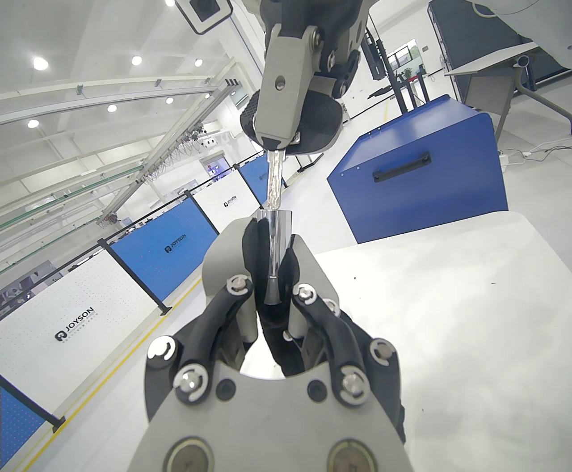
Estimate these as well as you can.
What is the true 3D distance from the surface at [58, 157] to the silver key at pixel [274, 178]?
639.9 centimeters
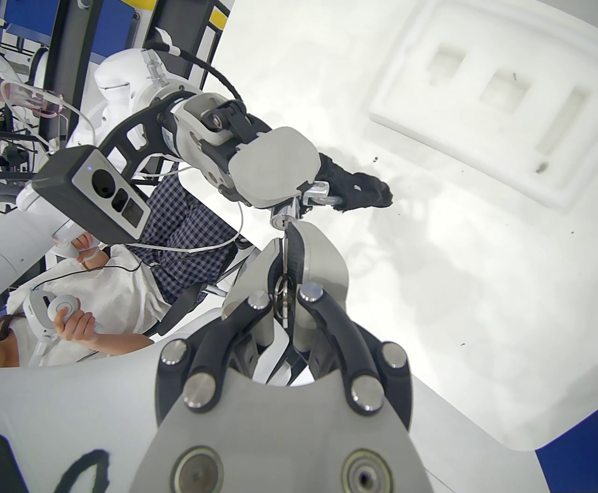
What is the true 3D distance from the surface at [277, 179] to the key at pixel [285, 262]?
5.6 centimeters
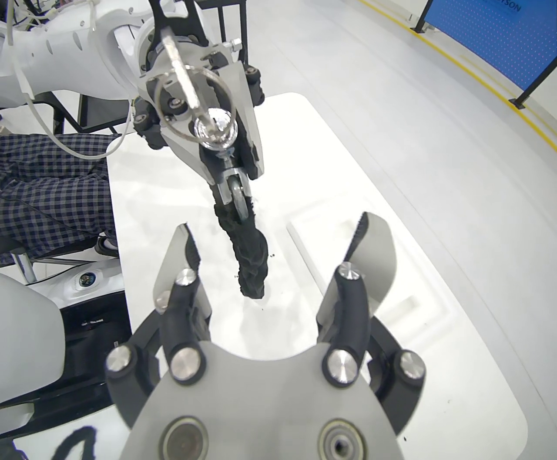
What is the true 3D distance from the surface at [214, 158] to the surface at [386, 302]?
41.2 centimeters
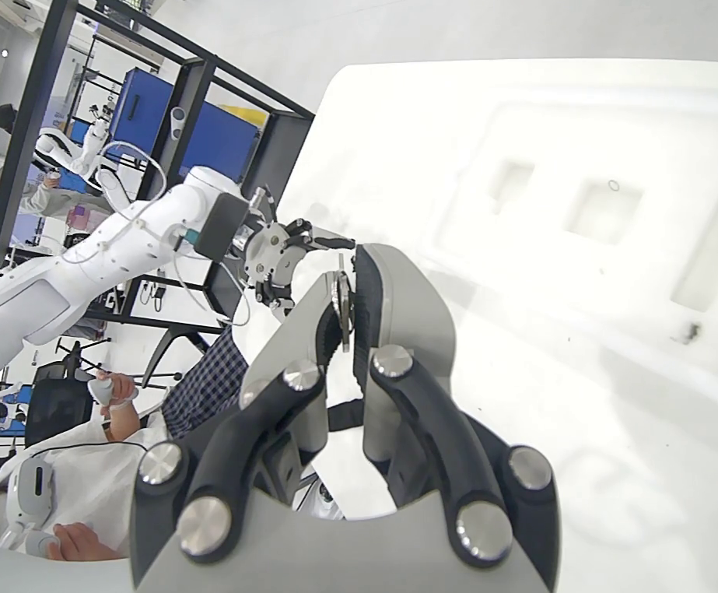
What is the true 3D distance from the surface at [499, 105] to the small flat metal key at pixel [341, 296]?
38.9 centimeters
